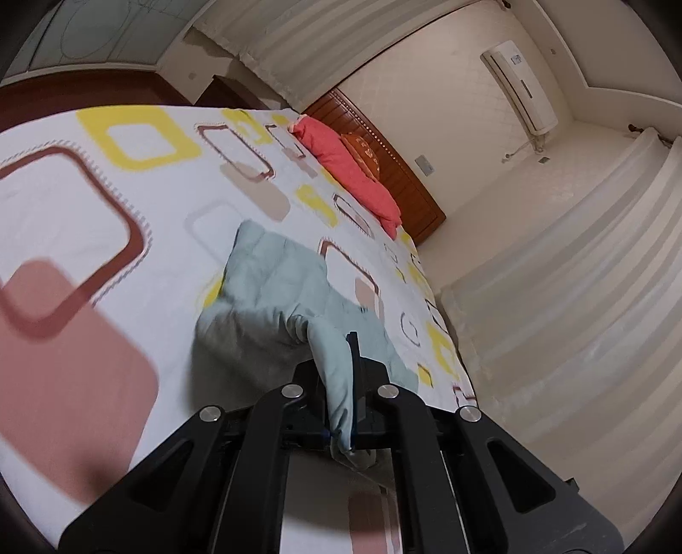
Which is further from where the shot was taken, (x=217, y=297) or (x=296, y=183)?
(x=296, y=183)

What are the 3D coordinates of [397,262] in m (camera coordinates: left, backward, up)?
(-0.277, -1.296, 0.070)

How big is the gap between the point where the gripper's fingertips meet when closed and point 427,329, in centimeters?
95.4

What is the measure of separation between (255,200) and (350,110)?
1496 millimetres

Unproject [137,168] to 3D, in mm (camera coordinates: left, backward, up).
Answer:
(307, -282, 163)

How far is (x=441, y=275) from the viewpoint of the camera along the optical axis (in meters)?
1.636

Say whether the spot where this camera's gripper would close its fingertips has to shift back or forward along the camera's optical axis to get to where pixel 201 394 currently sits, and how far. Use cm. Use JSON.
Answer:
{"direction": "forward", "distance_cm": 8.7}

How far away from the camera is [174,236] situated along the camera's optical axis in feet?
0.973

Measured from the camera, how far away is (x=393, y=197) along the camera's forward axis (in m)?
1.912

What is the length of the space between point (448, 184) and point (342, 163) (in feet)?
3.353

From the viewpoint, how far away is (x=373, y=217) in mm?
1461

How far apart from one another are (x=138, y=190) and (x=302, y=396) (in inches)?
14.60

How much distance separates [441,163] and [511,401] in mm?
1742

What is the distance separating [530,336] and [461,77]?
6.121 ft

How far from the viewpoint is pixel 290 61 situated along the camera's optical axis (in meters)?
1.338

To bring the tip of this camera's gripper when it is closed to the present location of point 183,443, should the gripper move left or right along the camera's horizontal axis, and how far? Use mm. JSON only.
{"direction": "left", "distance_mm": 40}

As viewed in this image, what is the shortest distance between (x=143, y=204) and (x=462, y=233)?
189.1cm

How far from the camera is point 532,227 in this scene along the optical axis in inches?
49.25

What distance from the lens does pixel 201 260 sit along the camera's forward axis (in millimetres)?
319

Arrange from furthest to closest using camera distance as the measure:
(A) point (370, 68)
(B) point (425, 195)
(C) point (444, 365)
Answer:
(B) point (425, 195) > (A) point (370, 68) > (C) point (444, 365)

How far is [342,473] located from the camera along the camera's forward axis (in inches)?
11.19

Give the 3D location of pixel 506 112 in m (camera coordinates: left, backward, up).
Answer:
(-1.361, -1.543, 1.358)

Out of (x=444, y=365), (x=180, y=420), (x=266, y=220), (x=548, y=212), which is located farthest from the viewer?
(x=548, y=212)

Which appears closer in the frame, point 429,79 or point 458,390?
point 458,390

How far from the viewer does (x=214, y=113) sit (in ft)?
2.039

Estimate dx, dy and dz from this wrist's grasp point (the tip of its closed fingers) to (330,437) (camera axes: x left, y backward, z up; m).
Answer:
(0.003, 0.066, -0.011)

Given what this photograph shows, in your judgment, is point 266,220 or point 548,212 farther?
point 548,212
